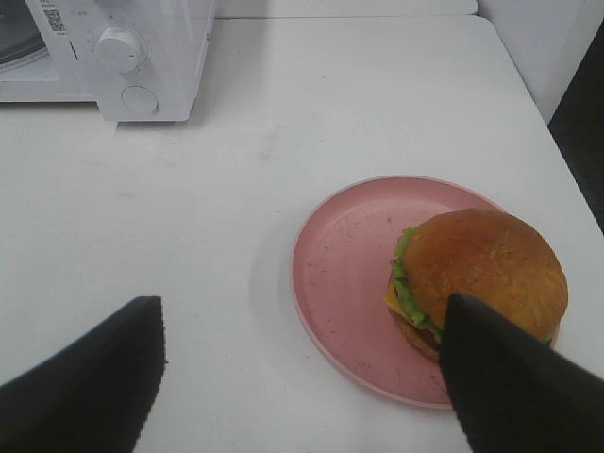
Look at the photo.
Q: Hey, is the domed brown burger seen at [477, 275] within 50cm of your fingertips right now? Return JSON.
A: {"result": true}
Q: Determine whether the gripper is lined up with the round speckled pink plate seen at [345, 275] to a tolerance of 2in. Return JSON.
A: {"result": false}
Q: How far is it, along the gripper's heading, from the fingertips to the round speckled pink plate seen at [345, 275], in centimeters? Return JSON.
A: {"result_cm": 24.9}
